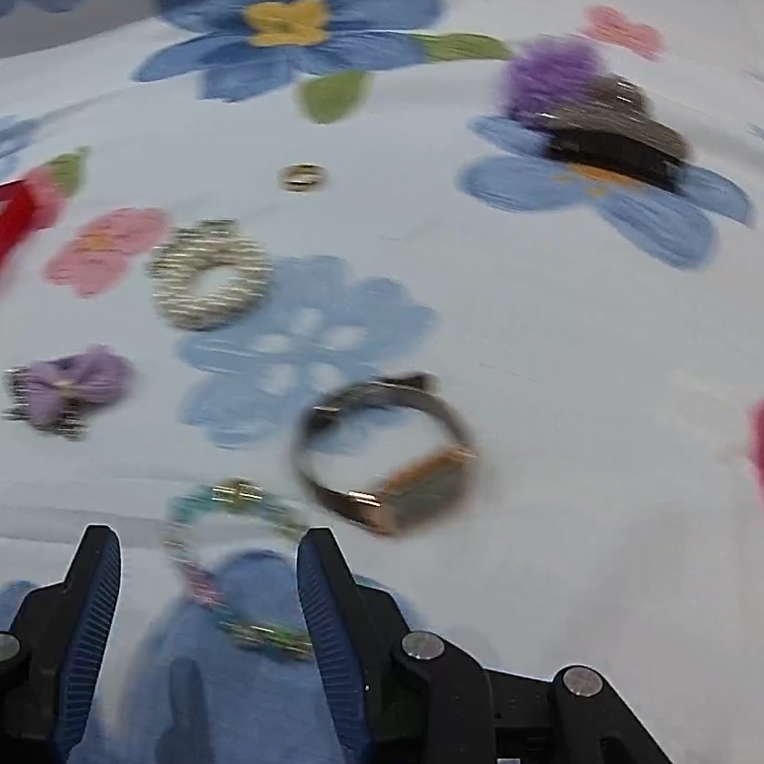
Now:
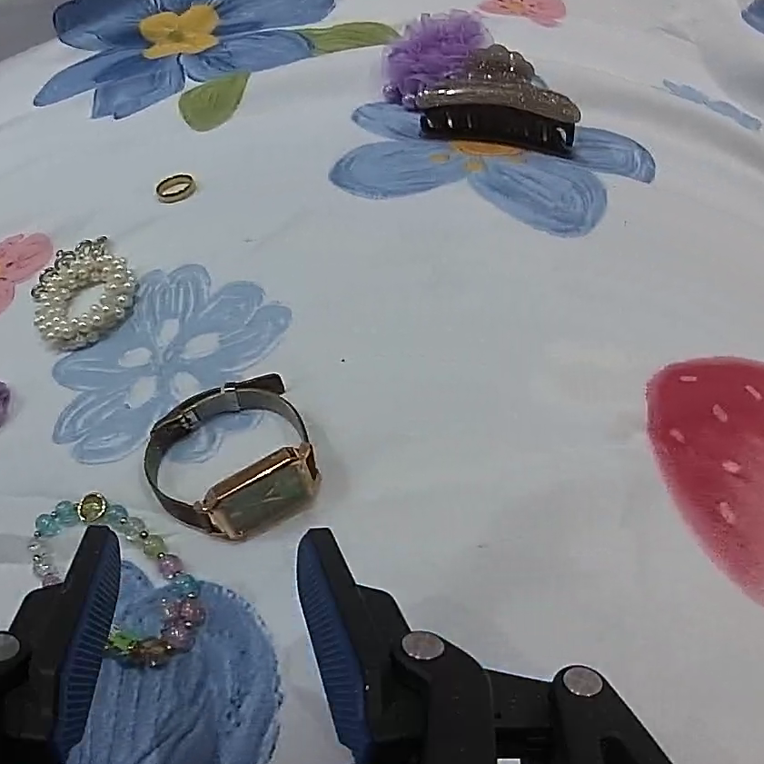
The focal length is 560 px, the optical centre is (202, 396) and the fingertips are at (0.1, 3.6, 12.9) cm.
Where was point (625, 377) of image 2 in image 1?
[734, 408]
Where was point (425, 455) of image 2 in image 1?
[568, 465]
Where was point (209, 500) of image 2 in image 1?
[365, 493]
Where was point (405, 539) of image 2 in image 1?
[550, 544]
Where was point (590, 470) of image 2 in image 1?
[706, 490]
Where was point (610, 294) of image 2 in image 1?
[720, 328]
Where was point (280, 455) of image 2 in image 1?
[437, 453]
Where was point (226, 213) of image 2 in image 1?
[359, 208]
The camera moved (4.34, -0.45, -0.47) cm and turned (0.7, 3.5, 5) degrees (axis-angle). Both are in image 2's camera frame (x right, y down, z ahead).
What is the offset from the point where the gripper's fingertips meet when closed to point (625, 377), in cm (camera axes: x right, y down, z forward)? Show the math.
Match in image 1: (734, 408)
Lens distortion: too large to triangulate
Depth by eye ≈ 15.7 cm
Right of the camera ≈ 15.0 cm
Down from the camera ≈ -0.7 cm
Offset = (right, down, depth) - fingertips = (15.0, -0.7, 15.7) - (0.1, 3.6, 12.9) = (14.9, -4.3, 2.8) cm
Between the fingers? no
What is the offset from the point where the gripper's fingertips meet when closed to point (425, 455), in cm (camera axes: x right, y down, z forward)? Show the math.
Match in image 1: (568, 465)
Lens distortion: too large to triangulate
Depth by eye ≈ 17.2 cm
Right of the camera ≈ 7.3 cm
Down from the camera ≈ 1.9 cm
Offset = (right, down, depth) - fingertips = (7.3, 1.9, 17.2) - (0.1, 3.6, 12.9) = (7.2, -1.7, 4.3) cm
Between the fingers? no
